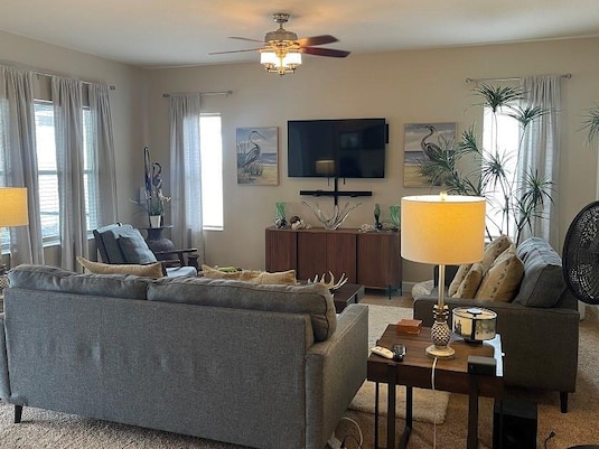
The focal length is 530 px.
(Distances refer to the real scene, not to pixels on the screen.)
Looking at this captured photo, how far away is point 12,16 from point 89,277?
2.91 meters

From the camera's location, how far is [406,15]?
14.4 ft

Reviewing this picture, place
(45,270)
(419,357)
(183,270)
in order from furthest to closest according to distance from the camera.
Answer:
(183,270), (45,270), (419,357)

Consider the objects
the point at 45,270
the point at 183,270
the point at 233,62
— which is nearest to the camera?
the point at 45,270

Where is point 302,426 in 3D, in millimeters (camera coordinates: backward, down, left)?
(-2392, 897, -15)

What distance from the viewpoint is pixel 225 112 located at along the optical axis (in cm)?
659

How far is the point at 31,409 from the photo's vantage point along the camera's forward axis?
3116mm

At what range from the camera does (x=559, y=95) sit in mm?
5313

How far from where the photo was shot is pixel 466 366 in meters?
2.23

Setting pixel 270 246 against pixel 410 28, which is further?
pixel 270 246

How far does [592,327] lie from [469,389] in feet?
10.2

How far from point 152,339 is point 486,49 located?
4.65 meters

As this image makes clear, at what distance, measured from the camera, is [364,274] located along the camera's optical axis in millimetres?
5798

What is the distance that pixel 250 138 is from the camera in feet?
21.4

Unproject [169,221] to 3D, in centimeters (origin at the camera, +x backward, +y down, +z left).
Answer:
(-699, -5, 170)

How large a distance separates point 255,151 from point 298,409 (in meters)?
4.51

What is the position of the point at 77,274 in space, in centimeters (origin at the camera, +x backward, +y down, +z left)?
(-286, 27, 119)

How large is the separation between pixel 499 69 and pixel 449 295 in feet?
10.0

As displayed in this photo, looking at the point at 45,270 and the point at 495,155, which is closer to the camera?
the point at 45,270

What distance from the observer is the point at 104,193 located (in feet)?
20.3

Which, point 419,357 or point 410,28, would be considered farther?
point 410,28

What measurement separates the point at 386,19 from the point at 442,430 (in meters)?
3.30

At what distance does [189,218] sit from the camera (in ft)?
22.2
